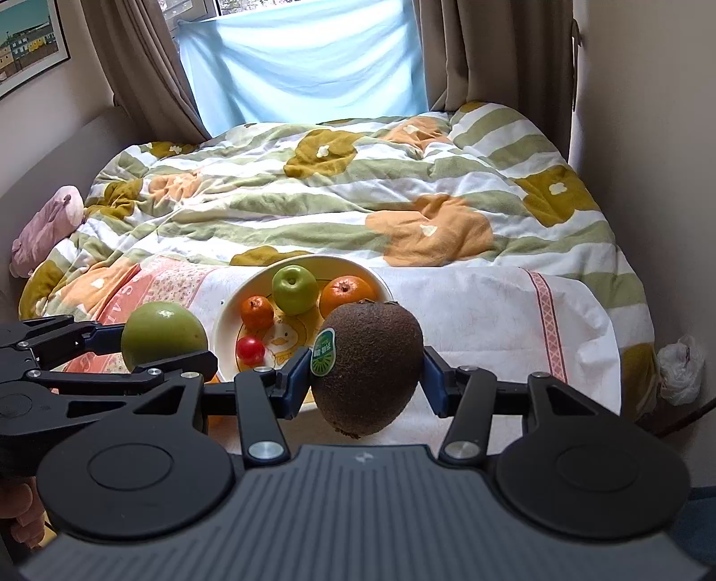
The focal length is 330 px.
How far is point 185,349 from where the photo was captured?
162 millimetres

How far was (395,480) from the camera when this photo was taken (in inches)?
1.94

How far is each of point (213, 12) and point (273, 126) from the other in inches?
30.45

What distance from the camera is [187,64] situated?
4.166ft

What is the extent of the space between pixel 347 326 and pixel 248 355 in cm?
23.4

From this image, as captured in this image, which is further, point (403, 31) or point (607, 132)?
point (403, 31)

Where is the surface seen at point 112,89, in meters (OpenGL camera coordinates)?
(-1.320, 0.978, -1.180)

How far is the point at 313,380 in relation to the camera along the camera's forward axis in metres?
0.121

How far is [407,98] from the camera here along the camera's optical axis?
4.381 ft

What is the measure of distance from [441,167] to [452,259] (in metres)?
0.293

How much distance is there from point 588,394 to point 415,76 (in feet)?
4.636

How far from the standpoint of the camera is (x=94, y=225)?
0.887 meters

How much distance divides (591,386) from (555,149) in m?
0.835

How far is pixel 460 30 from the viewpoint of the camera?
861mm

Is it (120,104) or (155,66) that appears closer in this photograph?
(155,66)

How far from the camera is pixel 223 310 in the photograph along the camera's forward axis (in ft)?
1.171

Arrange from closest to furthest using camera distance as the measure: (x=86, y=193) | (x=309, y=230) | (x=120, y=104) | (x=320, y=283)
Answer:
(x=320, y=283) → (x=309, y=230) → (x=86, y=193) → (x=120, y=104)

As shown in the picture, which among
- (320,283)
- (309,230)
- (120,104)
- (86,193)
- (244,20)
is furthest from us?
(120,104)

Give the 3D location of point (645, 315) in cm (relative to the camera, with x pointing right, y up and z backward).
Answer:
(51.0, -7.3, -43.4)

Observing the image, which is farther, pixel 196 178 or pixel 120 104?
pixel 120 104

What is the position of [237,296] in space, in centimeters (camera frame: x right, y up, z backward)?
(-14.6, -2.6, -37.4)

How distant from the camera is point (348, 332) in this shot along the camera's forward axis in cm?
12.2

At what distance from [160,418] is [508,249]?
68.6cm
